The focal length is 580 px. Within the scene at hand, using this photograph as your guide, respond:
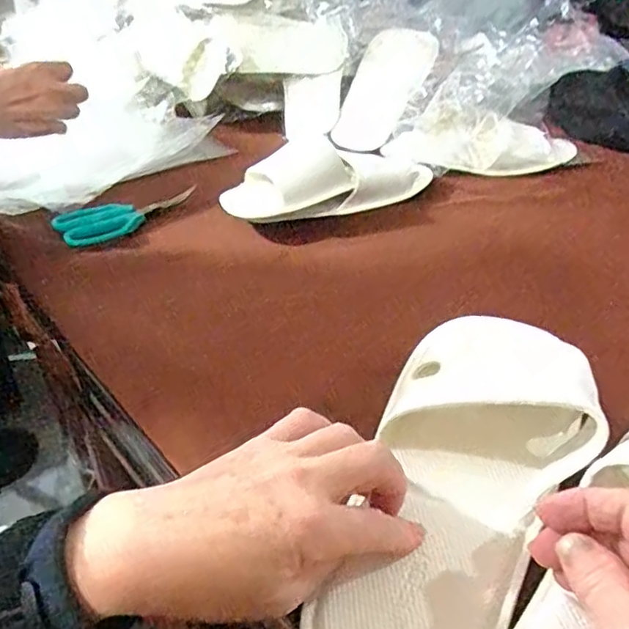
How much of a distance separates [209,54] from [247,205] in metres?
0.380

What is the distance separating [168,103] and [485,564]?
0.730 metres

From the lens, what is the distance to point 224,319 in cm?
70.8

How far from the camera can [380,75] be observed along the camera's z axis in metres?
0.843

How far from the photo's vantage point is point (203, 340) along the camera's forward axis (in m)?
0.738

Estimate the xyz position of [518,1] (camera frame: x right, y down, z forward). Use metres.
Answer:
(0.866, -1.326, 2.464)

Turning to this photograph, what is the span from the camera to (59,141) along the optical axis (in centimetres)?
64.8

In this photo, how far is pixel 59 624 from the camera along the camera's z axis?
24.3 centimetres

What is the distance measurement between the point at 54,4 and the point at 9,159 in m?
0.513

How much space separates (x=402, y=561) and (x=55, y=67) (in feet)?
1.999

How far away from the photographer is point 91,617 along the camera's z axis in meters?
0.247

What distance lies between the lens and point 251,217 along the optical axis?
1.895 feet

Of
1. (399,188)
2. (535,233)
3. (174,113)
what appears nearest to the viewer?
(535,233)

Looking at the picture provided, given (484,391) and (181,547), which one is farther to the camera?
(484,391)

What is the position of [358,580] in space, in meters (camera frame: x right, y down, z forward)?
(0.021, 0.127, 0.278)

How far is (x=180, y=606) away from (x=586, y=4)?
2831 millimetres

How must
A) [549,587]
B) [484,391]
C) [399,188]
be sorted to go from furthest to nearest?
[399,188]
[484,391]
[549,587]

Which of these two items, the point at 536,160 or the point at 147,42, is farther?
the point at 147,42

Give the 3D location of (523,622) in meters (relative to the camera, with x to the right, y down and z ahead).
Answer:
(0.095, 0.140, 0.264)

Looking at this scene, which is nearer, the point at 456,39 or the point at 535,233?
the point at 535,233

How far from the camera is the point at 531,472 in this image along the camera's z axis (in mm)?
331

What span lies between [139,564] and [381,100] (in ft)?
2.394

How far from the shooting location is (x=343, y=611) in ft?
0.886
